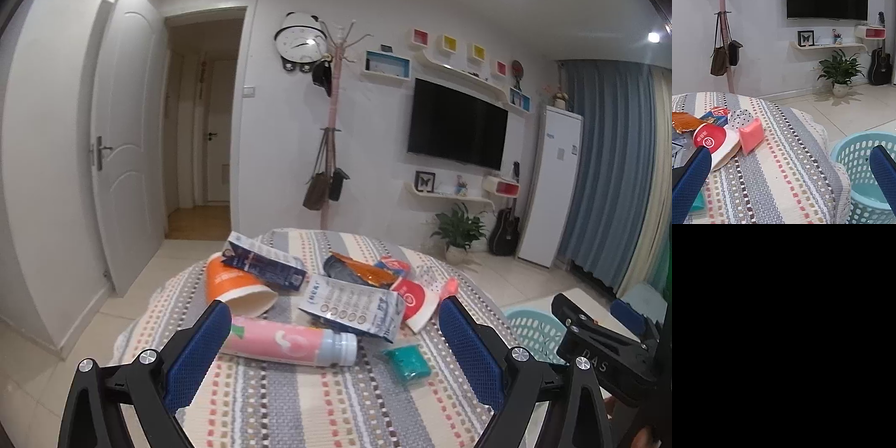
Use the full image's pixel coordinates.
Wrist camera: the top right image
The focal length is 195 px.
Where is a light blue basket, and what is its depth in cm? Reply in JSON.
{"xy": [865, 189], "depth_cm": 54.6}
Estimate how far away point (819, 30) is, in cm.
206.8
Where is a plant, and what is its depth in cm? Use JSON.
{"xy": [840, 70], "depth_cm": 201.7}
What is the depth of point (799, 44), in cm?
202.2
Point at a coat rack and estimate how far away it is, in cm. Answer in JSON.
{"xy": [724, 26], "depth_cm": 147.9}
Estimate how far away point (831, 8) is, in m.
1.948
